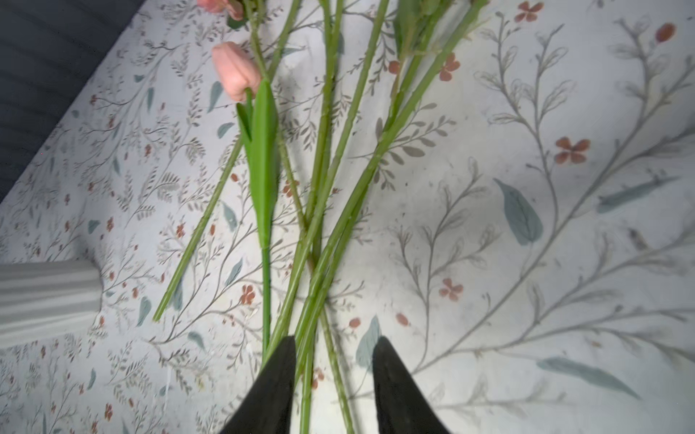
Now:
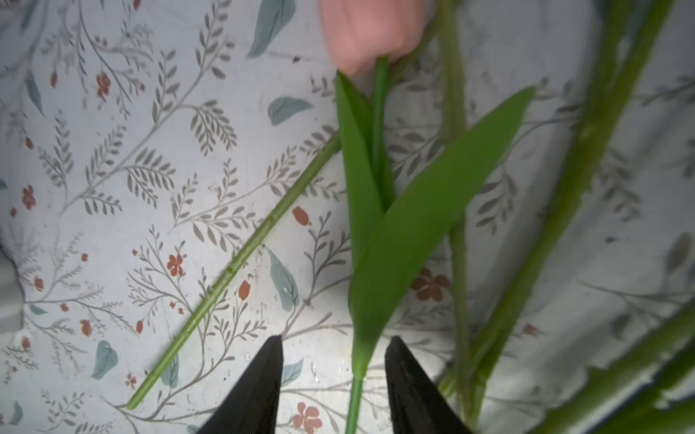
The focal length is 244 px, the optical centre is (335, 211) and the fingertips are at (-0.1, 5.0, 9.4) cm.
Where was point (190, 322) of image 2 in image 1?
[183, 258]
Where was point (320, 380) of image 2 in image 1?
[251, 266]
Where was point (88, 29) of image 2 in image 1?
[142, 126]
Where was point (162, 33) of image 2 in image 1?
[173, 116]
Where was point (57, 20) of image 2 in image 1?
[129, 128]
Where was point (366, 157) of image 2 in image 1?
[244, 131]
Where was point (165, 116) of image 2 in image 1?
[174, 154]
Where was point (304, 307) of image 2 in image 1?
[240, 226]
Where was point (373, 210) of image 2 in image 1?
[248, 143]
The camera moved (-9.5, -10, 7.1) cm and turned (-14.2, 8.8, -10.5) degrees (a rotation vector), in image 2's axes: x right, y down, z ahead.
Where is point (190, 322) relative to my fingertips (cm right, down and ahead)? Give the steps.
In image 1: (183, 258)
Lens distortion: small
Corrected for the turn = (183, 258) rotated by (14.2, -8.8, 10.5) degrees = (124, 164)
Shift in y = 164 − 322 = -158 px
Pixels from centre = 164 − 211 = -47 px
Depth = (focal length × move down − pixels from centre × move ahead) ÷ shift = (244 × (-10) − (-47) × 7.1) ÷ (-158) = (-2440 − (-333.7)) ÷ (-158) = -2106.3 ÷ (-158) = 13.3 cm
Right of the camera ≈ -7.8 cm
Down from the camera ≈ 5.7 cm
Offset = (right, down, depth) − fingertips = (-7.8, 5.7, 13.3) − (-0.1, 5.0, 9.4) = (-7.7, 0.7, 3.9) cm
Between the fingers? no
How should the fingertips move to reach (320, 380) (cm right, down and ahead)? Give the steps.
In image 1: (251, 266)
Lens distortion: small
Corrected for the turn = (251, 266) rotated by (14.2, -8.8, 10.5) degrees = (205, 186)
Shift in y = 186 − 380 = -194 px
Pixels from centre = 186 − 211 = -25 px
Depth = (focal length × move down − pixels from centre × move ahead) ÷ shift = (244 × (-10) − (-25) × 7.1) ÷ (-194) = (-2440 − (-177.5)) ÷ (-194) = -2262.5 ÷ (-194) = 11.7 cm
Right of the camera ≈ -0.7 cm
Down from the camera ≈ 7.6 cm
Offset = (right, down, depth) − fingertips = (-0.7, 7.6, 11.7) − (-0.1, 5.0, 9.4) = (-0.6, 2.6, 2.3) cm
Between the fingers? no
